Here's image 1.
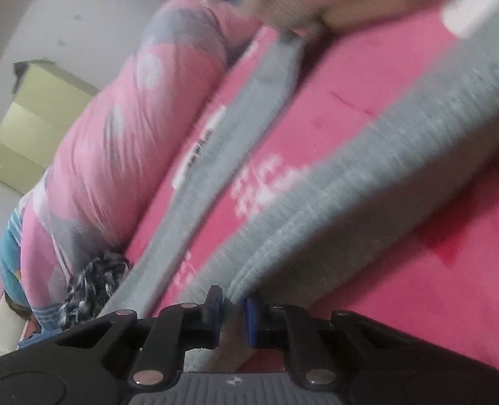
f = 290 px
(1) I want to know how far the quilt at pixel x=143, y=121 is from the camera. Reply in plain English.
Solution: 66.9 centimetres or so.
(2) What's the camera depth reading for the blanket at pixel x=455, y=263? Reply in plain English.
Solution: The blanket at pixel x=455, y=263 sits about 11.4 centimetres away.
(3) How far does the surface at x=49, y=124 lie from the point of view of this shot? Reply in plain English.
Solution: About 187.8 centimetres.
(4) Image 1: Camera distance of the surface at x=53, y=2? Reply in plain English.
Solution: That's 172.1 centimetres.
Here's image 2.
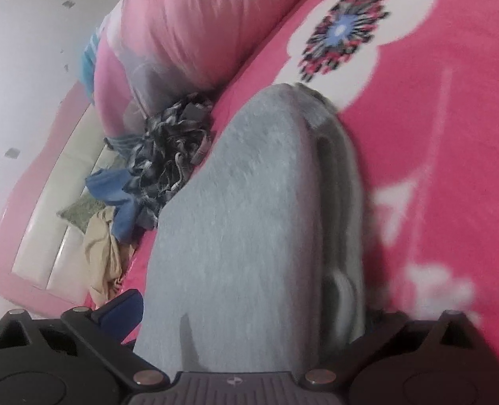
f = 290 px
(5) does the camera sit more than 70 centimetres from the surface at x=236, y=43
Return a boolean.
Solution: False
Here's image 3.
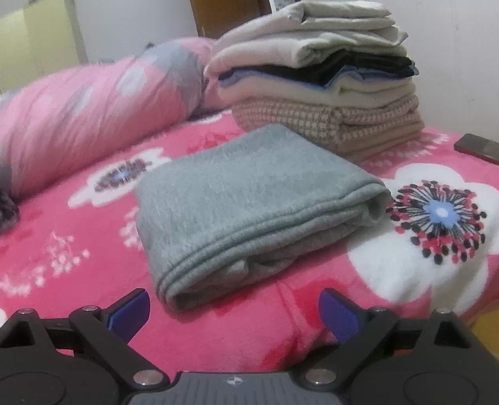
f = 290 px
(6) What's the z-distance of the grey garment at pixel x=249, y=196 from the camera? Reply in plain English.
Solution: 27.9 centimetres from the camera.
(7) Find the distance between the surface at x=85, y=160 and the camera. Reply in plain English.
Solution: 71.4 centimetres from the camera.
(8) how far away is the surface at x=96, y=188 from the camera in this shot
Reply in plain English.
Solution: 58.5 centimetres from the camera.
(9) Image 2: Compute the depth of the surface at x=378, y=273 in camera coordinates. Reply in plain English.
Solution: Maybe 12.6 centimetres.
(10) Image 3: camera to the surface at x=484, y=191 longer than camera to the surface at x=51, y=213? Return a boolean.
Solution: False
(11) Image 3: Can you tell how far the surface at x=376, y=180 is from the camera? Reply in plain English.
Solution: The depth is 26.0 centimetres.
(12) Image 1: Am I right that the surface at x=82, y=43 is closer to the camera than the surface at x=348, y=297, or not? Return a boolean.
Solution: False
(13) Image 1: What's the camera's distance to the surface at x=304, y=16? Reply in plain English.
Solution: The surface at x=304, y=16 sits about 35.1 centimetres away.
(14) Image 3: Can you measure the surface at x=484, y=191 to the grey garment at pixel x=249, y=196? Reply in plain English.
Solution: Straight line: 30.1 centimetres.
